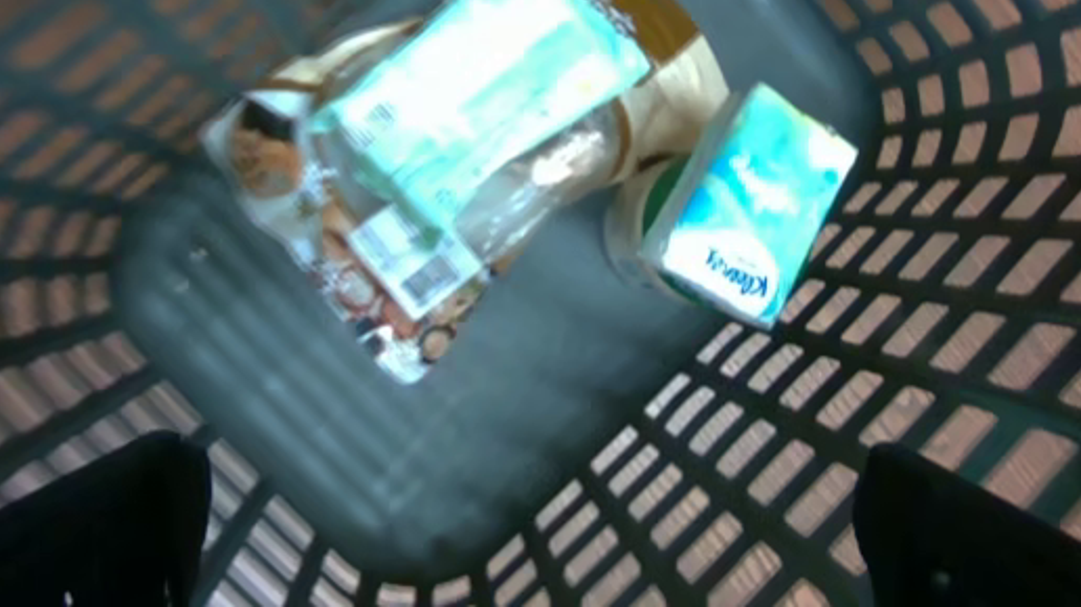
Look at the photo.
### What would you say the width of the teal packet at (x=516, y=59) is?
About 6.8 cm.

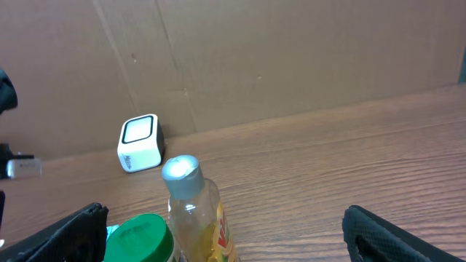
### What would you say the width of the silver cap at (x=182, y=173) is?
About 2.9 cm.

